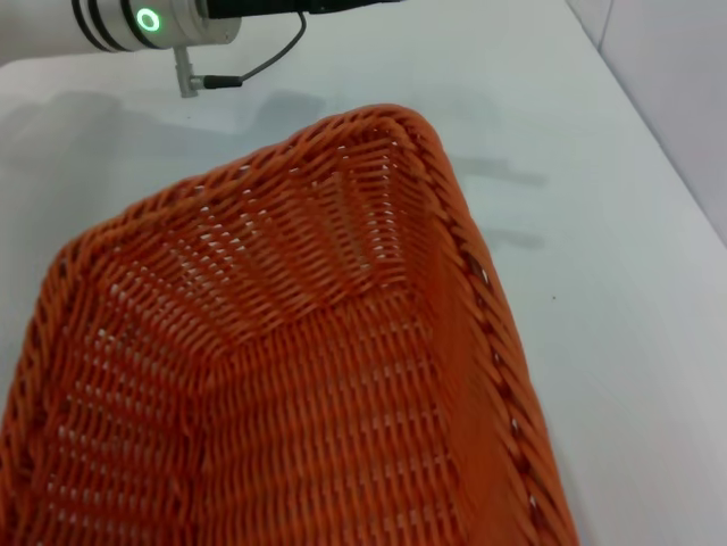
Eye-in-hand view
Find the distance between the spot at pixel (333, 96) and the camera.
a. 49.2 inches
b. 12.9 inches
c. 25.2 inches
c

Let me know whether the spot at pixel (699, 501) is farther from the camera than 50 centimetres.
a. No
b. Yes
a

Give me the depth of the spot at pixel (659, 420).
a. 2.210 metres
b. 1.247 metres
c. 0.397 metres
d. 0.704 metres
c

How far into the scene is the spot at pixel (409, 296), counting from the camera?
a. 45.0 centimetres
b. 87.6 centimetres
a

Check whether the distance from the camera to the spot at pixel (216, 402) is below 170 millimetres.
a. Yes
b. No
b

